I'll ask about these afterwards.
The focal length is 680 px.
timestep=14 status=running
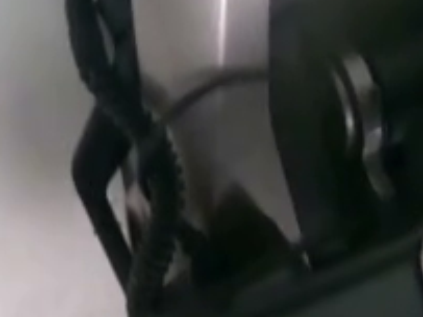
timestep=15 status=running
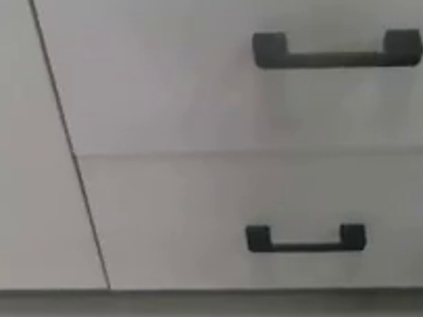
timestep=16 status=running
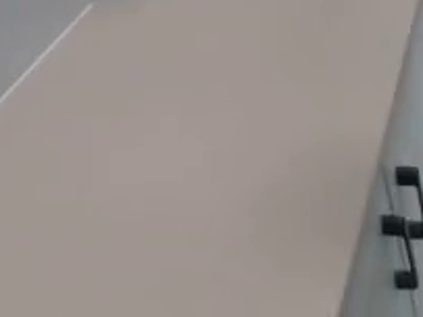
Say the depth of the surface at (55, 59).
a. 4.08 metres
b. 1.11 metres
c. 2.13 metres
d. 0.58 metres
b

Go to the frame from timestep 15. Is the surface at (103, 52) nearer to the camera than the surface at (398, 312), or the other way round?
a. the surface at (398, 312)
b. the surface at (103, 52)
b

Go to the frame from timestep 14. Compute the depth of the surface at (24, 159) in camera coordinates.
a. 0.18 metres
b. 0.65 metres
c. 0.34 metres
b

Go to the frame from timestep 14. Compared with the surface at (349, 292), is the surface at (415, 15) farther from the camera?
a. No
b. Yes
b

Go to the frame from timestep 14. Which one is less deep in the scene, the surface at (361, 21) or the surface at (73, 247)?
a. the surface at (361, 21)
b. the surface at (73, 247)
a

